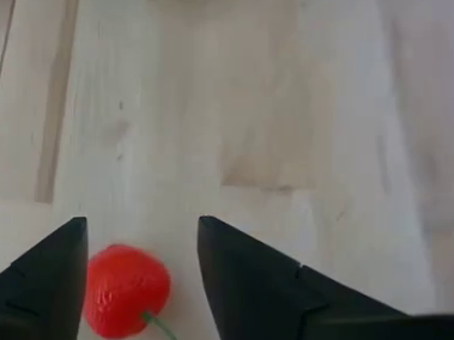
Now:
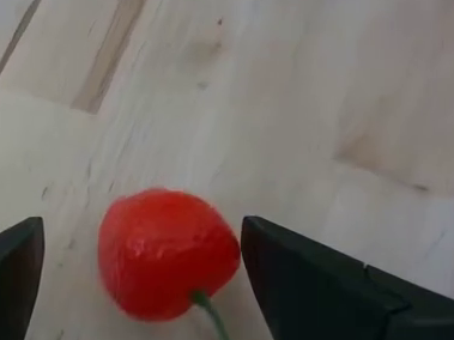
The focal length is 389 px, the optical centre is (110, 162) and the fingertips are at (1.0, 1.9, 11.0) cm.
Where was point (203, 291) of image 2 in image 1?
[151, 312]
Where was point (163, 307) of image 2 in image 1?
[128, 328]
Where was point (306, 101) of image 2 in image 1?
[194, 146]
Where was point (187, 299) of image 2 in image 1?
[143, 320]
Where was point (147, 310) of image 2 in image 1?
[118, 333]
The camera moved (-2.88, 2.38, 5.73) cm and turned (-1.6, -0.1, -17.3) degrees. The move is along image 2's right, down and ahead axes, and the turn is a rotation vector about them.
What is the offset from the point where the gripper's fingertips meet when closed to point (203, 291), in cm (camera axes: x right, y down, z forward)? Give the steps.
Match in image 1: (151, 312)
Lens distortion: small
With the camera's turn undone = (151, 312) rotated by (1.6, 0.1, 17.3) degrees = (107, 305)
Shift in x = 107 - 203 = -96 px
Pixels from centre = 107 - 110 = -3 px
Depth = (focal length × move right - pixels from centre × move ahead) / shift = (389 × (-2.88) - (-3) × 5.73) / (-96) = (-1120.32 - (-17.19)) / (-96) = -1103.13 / (-96) = 11.5 cm
Right of the camera = (x - centre x) × depth / focal length = (203 - 110) × 11.5 / 389 = 2.7 cm
Down from the camera = (y - centre y) × depth / focal length = (291 - 162) × 11.5 / 389 = 3.8 cm
From the fingertips = (right, down, depth) - fingertips = (2.7, 3.8, 11.5) - (1.0, 1.9, 11.0) = (1.7, 1.9, 0.5) cm
Would closing now pinch that exact spot? no
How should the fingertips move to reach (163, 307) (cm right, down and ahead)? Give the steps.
Match in image 1: (128, 328)
Lens distortion: small
With the camera's turn undone = (128, 328) rotated by (1.6, 0.1, 17.3) degrees = (80, 313)
Shift in x = 80 - 163 = -83 px
Pixels from centre = 80 - 110 = -30 px
Depth = (focal length × move right - pixels from centre × move ahead) / shift = (389 × (-2.88) - (-30) × 5.73) / (-83) = (-1120.32 - (-171.9)) / (-83) = -948.42 / (-83) = 11.4 cm
Right of the camera = (x - centre x) × depth / focal length = (163 - 110) × 11.4 / 389 = 1.6 cm
Down from the camera = (y - centre y) × depth / focal length = (307 - 162) × 11.4 / 389 = 4.2 cm
From the fingertips = (right, down, depth) - fingertips = (1.6, 4.2, 11.4) - (1.0, 1.9, 11.0) = (0.6, 2.3, 0.4) cm
Would closing now pinch that exact spot? no
